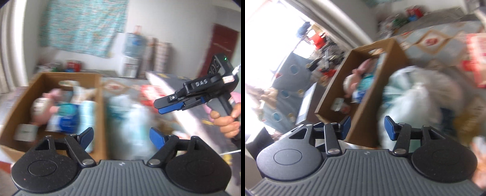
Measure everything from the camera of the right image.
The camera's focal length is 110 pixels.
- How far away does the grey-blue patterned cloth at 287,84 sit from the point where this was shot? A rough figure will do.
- About 198 cm
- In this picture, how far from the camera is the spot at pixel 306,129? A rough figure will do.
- About 8 cm
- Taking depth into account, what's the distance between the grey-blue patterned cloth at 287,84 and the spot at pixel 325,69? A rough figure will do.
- About 100 cm
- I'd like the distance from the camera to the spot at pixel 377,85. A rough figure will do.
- About 33 cm
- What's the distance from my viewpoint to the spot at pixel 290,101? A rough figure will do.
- About 204 cm
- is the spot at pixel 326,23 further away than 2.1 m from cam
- No
